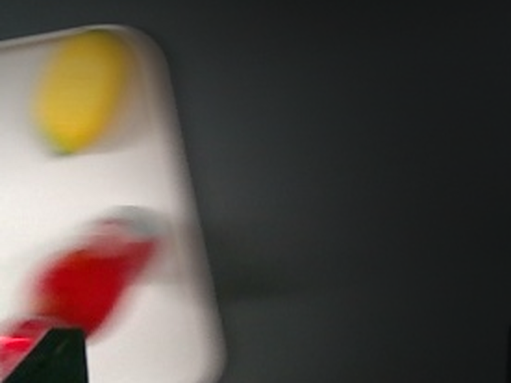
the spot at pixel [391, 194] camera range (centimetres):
50
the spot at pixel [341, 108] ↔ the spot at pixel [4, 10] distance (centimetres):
24
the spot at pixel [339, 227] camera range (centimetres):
51
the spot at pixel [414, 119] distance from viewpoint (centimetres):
49
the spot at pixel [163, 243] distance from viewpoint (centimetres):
52
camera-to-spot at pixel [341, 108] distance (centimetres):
50
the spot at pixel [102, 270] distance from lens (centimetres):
42
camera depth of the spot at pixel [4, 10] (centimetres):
50
